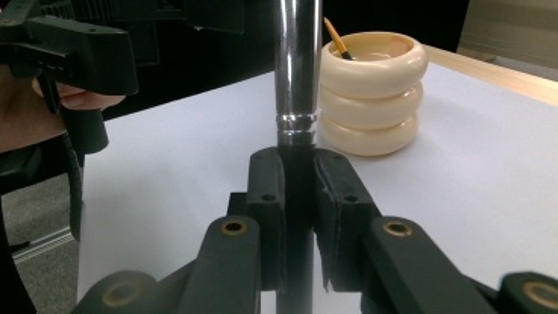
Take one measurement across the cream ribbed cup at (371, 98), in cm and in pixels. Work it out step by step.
Actual size ~ 12.8 cm
Endpoints: (368, 155), (375, 33)
Apparent size = sqrt((375 - 368)**2 + (155 - 33)**2) = 122 px
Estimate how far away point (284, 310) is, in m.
0.091
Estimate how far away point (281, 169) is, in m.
0.083
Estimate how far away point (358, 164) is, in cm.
32.5
